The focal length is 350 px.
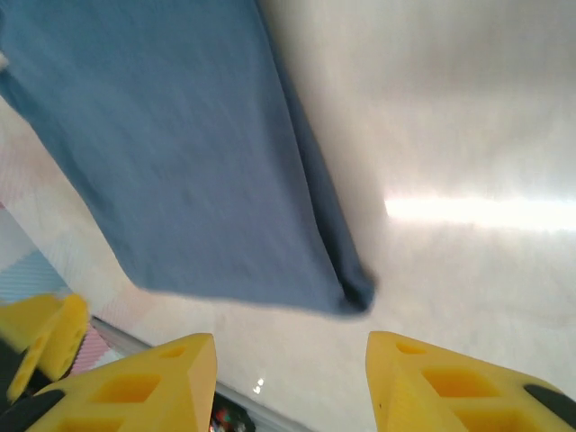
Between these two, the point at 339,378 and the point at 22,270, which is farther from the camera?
the point at 22,270

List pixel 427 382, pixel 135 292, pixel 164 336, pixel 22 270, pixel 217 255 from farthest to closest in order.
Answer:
pixel 22 270 > pixel 164 336 > pixel 135 292 > pixel 217 255 > pixel 427 382

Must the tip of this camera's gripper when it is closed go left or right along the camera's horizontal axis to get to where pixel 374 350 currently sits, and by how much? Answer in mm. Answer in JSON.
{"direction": "right", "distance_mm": 20}

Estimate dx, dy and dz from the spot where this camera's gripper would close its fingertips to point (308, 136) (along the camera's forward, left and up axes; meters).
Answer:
(0.054, -0.009, 0.069)

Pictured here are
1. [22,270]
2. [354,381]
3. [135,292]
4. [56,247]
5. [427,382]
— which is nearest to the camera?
[427,382]

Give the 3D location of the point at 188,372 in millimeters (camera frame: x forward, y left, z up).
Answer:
(71, 19, -31)

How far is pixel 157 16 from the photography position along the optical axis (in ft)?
0.47

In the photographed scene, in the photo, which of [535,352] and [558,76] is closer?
[558,76]

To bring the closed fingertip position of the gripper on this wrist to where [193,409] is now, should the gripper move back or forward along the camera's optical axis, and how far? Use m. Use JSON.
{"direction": "back", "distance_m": 0.019}

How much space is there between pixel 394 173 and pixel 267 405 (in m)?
0.35

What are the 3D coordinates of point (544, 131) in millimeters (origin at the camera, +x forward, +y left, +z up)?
(104, -77, 25)

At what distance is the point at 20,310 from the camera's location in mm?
227

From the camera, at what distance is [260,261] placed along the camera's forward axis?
201mm

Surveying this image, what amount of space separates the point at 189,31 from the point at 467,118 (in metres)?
0.11

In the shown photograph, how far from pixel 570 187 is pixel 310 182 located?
0.09m

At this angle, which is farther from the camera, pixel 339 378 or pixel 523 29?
pixel 339 378

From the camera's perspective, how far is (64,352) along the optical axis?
0.27 m

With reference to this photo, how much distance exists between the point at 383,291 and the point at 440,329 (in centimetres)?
3.3

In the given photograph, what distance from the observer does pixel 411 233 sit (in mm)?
152

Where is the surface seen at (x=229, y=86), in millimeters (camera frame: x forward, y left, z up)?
(143, 22, 53)

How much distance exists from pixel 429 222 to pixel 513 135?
46 millimetres

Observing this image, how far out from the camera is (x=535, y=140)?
107 mm

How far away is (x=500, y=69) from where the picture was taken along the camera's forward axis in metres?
0.10

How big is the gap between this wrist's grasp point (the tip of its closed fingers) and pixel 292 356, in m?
0.21

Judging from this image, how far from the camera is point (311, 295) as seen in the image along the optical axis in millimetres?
191

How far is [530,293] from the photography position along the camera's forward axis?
0.451ft

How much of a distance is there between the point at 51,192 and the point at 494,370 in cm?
41.9
